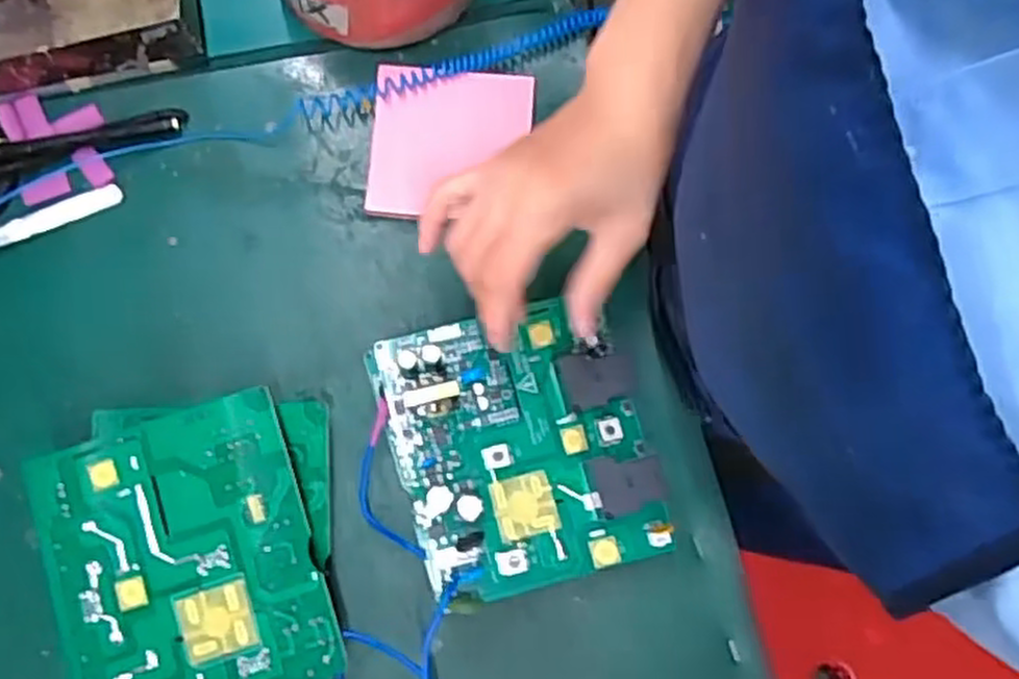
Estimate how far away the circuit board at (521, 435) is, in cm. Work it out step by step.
Opposite edges: (469, 318), (542, 589)
Actual size ≈ 13.3 cm
Size in the image = √((542 - 469)² + (589 - 318)²) = 281 px
Focal length ≈ 800 px
Depth = focal length × actual size / size in the image = 800 × 13.3 / 281 = 37.9 cm
